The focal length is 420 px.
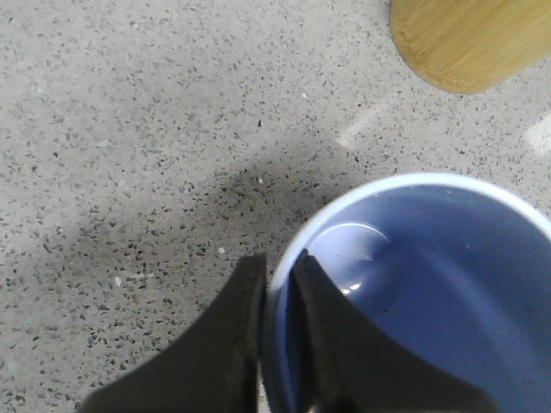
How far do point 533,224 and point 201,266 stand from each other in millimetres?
131

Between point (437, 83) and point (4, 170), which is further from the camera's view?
point (437, 83)

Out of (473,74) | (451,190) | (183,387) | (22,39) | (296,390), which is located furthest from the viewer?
(473,74)

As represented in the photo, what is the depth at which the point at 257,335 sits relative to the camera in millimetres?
94

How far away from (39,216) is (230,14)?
13.2cm

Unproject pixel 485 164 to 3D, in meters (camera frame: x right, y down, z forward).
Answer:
(0.115, -0.012, 0.233)

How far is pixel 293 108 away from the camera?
0.215 m

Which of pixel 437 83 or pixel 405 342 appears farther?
pixel 437 83

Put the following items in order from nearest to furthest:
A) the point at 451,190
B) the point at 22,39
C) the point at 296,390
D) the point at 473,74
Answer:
the point at 296,390 < the point at 451,190 < the point at 22,39 < the point at 473,74

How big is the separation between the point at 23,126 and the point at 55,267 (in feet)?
0.208

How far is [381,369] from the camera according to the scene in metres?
0.067

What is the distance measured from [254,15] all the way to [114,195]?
11.5cm

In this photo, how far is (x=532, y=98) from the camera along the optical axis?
246 mm

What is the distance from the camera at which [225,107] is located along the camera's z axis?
0.681ft

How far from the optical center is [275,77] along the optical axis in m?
0.216

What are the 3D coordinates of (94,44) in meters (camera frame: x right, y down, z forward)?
(-0.085, -0.067, 0.199)

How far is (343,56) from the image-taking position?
0.226m

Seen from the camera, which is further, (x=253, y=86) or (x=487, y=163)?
(x=487, y=163)

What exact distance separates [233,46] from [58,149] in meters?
0.096

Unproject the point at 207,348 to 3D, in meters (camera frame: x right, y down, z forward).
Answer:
(-0.012, 0.028, 0.074)

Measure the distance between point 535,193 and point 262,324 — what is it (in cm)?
20.1

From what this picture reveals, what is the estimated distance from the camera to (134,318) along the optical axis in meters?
0.183

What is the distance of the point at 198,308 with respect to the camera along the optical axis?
0.189 m
